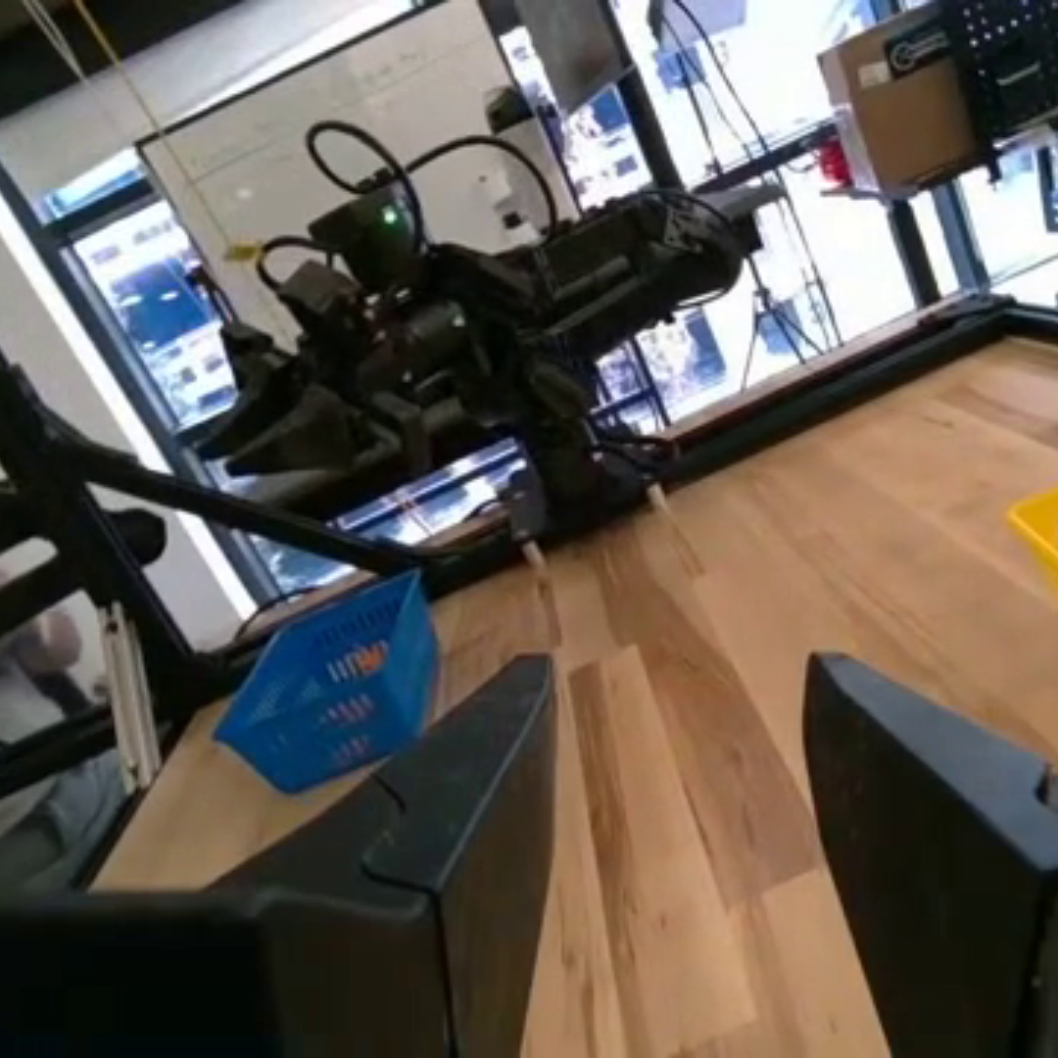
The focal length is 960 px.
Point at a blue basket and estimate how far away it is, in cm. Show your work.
Location: (333, 700)
Edges: (219, 740), (435, 646)
Size in the image = √((435 - 219)² + (740 - 646)²) = 236 px
Actual size ≈ 14.2 cm
Depth = focal length × actual size / size in the image = 960 × 14.2 / 236 = 57.8 cm
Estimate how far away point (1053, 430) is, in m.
0.572
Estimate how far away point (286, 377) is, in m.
0.639
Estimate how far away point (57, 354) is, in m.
3.101
